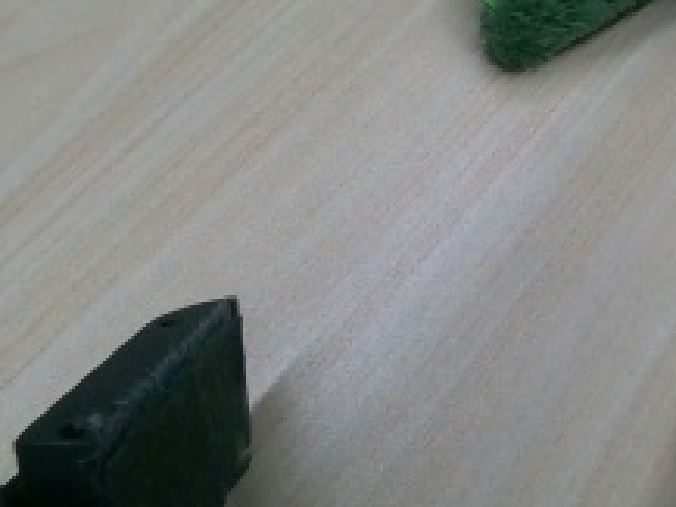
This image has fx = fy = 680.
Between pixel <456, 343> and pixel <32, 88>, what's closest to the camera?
In the comparison between pixel <456, 343> and pixel <32, 88>, the closer to the camera is pixel <456, 343>.

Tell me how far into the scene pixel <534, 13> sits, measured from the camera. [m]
Seen from the camera, pixel <534, 13> lies at a depth of 0.129 meters.

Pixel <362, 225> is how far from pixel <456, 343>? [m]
A string stretched from pixel <456, 343> to pixel <362, 225> would measure 0.029 meters.

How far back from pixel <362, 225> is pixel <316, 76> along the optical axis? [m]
Along the viewing axis, pixel <316, 76> lies beyond pixel <362, 225> by 0.021 meters.

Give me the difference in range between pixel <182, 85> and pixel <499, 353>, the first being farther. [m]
Relative to the camera, pixel <182, 85> is deeper than pixel <499, 353> by 0.041 meters.

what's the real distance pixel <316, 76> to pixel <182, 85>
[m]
As the crow flies, pixel <316, 76> to pixel <182, 85> is 0.027 meters.

